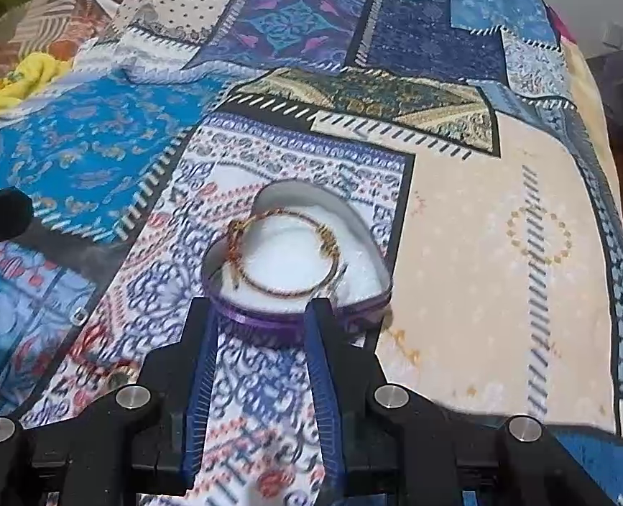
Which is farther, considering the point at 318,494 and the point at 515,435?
the point at 318,494

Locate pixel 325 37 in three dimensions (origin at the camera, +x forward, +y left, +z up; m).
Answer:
(0.520, -0.024, 0.273)

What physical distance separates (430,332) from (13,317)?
25.1 centimetres

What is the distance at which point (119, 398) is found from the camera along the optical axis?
0.076 metres

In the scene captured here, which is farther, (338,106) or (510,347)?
(338,106)

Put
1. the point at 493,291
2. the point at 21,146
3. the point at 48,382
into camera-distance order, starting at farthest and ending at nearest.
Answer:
the point at 21,146 > the point at 493,291 > the point at 48,382

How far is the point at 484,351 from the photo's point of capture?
237mm

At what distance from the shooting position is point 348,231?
255 mm

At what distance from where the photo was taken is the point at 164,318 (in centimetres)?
23.6

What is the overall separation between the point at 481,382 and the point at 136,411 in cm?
19.9

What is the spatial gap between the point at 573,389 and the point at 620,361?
0.053m

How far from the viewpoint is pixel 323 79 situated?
0.412 m

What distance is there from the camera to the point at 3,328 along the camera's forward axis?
224 millimetres

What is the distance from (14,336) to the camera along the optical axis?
0.734ft

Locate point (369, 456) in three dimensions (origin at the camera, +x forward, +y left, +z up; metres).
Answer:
(0.072, -0.011, -0.036)

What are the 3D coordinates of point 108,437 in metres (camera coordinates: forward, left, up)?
(0.067, 0.034, -0.033)

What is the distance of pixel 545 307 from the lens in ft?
0.838

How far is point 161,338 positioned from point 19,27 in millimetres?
1139

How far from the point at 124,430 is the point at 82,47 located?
832mm

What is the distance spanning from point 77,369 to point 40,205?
5.39 inches

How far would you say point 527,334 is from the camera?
0.795ft

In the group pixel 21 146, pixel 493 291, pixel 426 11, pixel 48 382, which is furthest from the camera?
pixel 426 11

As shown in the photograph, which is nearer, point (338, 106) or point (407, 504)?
point (407, 504)
